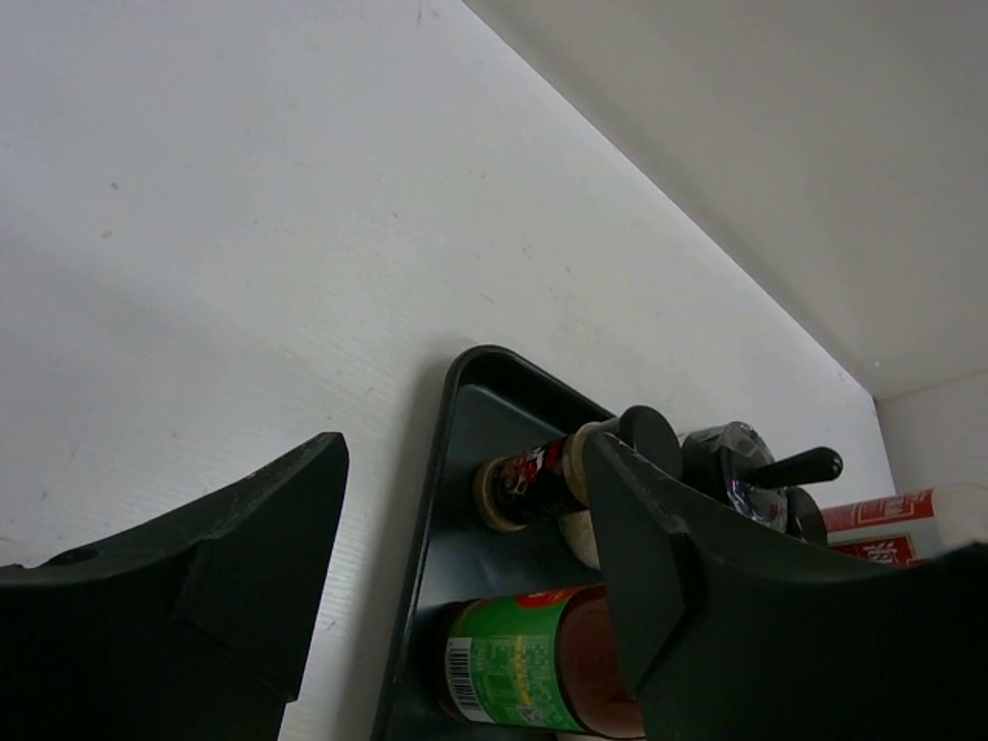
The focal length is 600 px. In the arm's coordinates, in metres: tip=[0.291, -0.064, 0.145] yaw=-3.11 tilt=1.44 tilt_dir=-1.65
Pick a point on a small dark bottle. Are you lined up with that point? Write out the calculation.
Small dark bottle: at (533, 474)
Where the gripper would land, going straight down: (251, 546)
Error right in the picture ≈ 0.110 m
Error up in the picture ≈ 0.044 m
Picture right, in the arm's axes = (cos(yaw), sin(yaw)) = (cos(-3.11), sin(-3.11)) = (-1.000, -0.032)
Picture up, in the arm's axes = (-sin(yaw), cos(yaw)) = (0.032, -1.000)
Move = error right × picture right + error up × picture up = 0.110 × (-1.000, -0.032) + 0.044 × (0.032, -1.000) = (-0.109, -0.048) m
New position = tip + move = (0.291, -0.064) + (-0.109, -0.048) = (0.182, -0.112) m
Distance to move = √((-0.109)² + (-0.048)²) = 0.119 m
Lined up (within 0.02 m)? 0.119 ≥ 0.02, so no
